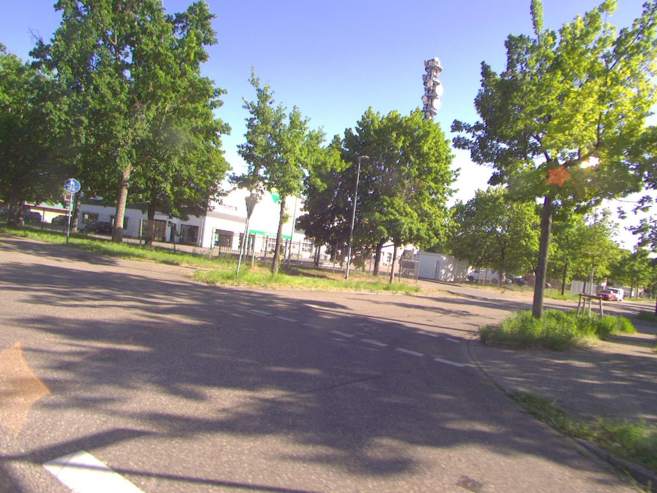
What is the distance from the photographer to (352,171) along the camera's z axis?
26394mm

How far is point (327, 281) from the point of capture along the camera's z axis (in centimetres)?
2011

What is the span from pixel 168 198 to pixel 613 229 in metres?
24.0

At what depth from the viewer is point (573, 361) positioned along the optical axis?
288 inches

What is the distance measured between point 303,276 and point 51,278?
12.4 meters

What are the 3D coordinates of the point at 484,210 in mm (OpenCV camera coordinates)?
(15966, -3578, 40619)

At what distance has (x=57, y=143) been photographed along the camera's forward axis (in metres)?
21.8

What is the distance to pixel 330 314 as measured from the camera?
1019cm

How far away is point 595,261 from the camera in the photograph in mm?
14070

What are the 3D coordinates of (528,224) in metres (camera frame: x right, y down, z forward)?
(18.92, -1.99, 37.38)

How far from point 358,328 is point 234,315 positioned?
260cm

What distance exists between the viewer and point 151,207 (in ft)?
89.5

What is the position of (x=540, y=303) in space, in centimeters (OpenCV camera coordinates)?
(571, 148, 1055)

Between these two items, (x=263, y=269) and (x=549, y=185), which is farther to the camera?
(x=263, y=269)

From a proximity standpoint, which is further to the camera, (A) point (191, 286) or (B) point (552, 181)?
(A) point (191, 286)

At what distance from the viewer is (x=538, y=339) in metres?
8.77

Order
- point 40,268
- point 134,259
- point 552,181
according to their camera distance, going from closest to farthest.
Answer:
point 552,181 → point 40,268 → point 134,259

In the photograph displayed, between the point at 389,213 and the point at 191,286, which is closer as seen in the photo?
the point at 191,286

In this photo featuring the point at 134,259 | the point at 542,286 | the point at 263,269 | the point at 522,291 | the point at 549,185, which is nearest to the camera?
the point at 549,185

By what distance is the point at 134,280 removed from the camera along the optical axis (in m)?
12.9

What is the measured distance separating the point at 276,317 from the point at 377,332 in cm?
221

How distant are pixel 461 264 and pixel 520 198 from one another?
109 ft

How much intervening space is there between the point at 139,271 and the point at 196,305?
22.6 ft
